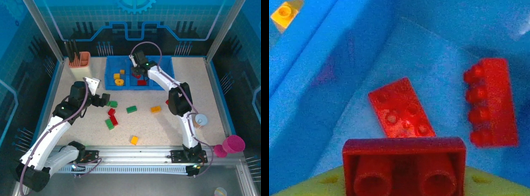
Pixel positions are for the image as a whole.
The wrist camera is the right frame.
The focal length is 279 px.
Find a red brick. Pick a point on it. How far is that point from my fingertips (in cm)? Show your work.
Where the fingertips would meet: at (406, 181), depth ≈ 9.3 cm
Red brick: at (404, 185), depth ≈ 7.5 cm
Forward = object depth − fingertip depth = 7.5 − 9.3 = -1.8 cm
Right of the fingertips ≈ -0.1 cm
Down from the fingertips ≈ -0.6 cm
Distance = √(forward² + right² + down²) = √((-1.8)² + (-0.1)² + (-0.6)²) = 1.9 cm
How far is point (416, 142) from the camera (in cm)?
7.5
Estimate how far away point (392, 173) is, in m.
0.072
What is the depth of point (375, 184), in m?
0.072
